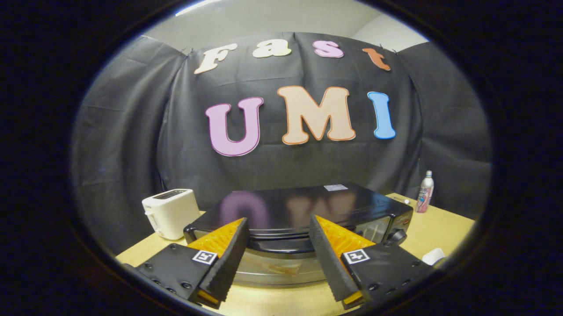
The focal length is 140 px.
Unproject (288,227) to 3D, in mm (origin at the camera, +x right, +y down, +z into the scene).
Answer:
(5, 90, 161)

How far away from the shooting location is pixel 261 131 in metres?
0.636

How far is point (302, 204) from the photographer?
0.779 ft

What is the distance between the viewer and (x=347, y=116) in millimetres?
630

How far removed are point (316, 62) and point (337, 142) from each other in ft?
1.839

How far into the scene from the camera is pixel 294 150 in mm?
643

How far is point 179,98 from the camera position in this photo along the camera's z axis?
0.625 meters

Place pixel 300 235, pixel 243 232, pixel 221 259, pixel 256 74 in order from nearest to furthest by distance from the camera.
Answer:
pixel 221 259 → pixel 243 232 → pixel 300 235 → pixel 256 74

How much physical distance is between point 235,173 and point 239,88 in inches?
19.59

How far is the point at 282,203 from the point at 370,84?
0.902m

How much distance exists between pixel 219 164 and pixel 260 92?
454 mm

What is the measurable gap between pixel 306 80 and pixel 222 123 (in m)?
0.495

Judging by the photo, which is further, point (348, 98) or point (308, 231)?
point (348, 98)

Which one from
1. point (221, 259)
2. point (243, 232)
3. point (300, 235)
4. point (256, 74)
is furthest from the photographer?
point (256, 74)

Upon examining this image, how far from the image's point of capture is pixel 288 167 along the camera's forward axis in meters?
0.648

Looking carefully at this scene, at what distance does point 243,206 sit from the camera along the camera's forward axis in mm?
241

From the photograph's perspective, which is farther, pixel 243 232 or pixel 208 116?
pixel 208 116

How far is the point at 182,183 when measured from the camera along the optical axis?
653mm

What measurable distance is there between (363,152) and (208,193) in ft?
2.710

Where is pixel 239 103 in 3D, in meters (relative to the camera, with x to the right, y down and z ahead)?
(-0.221, -0.341, 0.627)

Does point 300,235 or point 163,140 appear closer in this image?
point 300,235

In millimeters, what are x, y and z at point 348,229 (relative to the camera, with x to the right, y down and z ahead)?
(78, 92, 146)

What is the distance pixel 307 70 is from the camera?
0.622 metres
